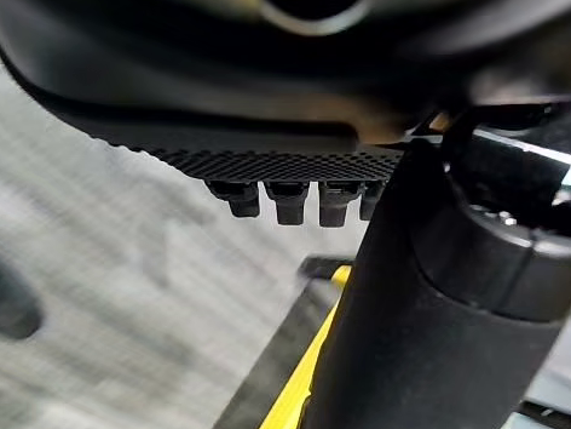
Point column 421, row 329 lies at roughly 6 cm from the camera.
In camera coordinates, point column 466, row 255 has a depth of 5 cm.
Taking depth into account, point column 150, row 372 and point column 185, row 314 are 11 cm apart.
The camera sees point column 384, row 196 at a depth of 7 cm.
Measured in 3D, the distance from point column 271, row 166 to point column 421, row 329 is 5 cm.
The 3D distance between point column 466, row 255 and point column 384, row 196 comes to 2 cm.
By my estimate, point column 185, row 314 is 62 cm from the camera.
The distance between the lens and point column 271, row 166 is 9 cm.
